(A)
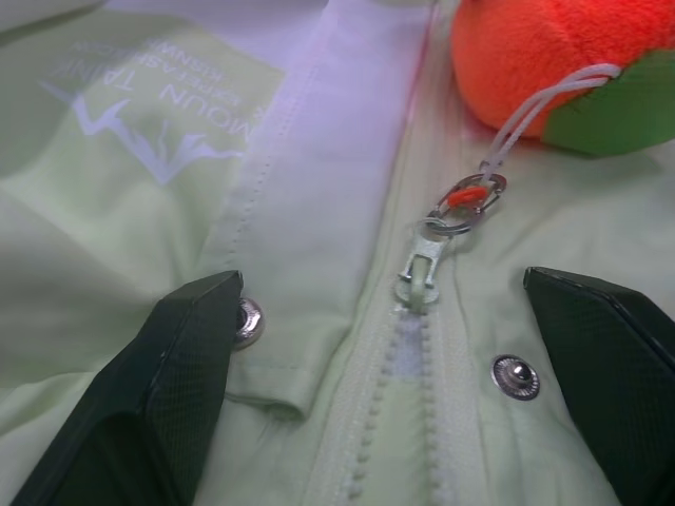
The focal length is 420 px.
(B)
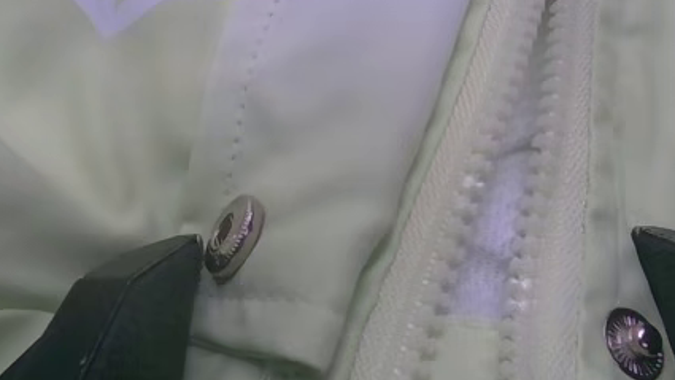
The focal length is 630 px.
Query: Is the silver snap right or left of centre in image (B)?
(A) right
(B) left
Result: A
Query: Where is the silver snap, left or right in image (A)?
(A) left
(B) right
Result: B
